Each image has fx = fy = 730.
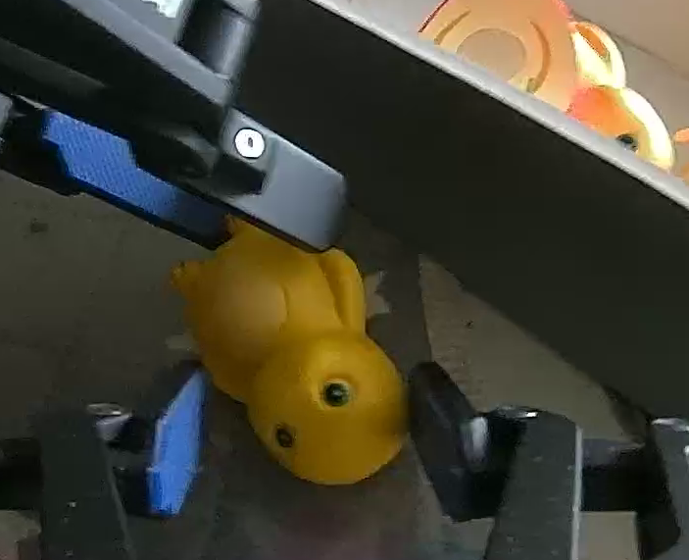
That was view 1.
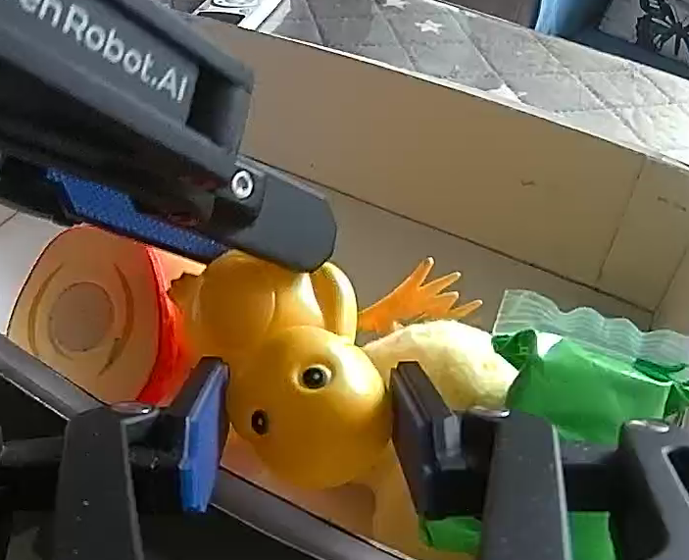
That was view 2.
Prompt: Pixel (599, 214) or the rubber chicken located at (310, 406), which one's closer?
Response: The rubber chicken located at (310, 406)

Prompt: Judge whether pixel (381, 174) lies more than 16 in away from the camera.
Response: Nope

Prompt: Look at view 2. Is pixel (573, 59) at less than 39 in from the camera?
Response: Yep

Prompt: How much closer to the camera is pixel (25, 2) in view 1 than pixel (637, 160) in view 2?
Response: 7.0 in

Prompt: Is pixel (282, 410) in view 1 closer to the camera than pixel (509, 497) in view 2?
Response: Nope

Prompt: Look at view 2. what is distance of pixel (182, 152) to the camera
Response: 3.8 in

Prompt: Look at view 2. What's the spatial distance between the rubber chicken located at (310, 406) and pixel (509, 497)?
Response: 2.4 in

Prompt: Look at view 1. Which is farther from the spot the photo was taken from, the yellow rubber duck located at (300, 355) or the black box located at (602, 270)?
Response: The black box

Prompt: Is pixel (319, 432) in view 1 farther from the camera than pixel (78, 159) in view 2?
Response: Yep

